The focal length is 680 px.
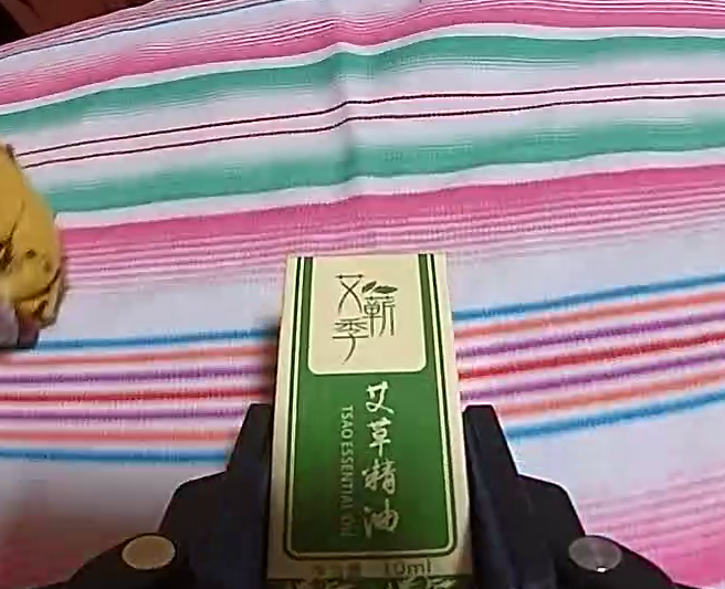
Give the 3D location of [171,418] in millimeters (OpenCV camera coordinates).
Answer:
(-42, 28, 143)

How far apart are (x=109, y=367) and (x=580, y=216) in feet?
0.396

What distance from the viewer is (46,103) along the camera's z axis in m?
0.220

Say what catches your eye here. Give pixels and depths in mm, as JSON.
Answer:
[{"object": "slim green-and-cream cardboard oil box", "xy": [365, 412], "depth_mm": 108}]

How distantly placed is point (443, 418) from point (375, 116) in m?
0.112

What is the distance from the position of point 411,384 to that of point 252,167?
0.329ft

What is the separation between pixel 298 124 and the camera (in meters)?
0.196

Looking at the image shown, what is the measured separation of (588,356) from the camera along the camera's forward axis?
0.140 meters

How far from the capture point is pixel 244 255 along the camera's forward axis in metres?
0.169

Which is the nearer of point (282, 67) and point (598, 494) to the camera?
point (598, 494)

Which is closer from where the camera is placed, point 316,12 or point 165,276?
point 165,276

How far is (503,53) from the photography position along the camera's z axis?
204 mm

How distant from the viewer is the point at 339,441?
0.343ft

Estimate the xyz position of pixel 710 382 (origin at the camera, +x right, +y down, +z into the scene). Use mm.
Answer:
(74, 20, 132)

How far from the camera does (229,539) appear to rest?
0.087 meters

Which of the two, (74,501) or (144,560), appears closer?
(144,560)

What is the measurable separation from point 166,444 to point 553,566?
0.089 m

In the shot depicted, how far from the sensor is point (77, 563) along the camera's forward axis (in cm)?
12.3
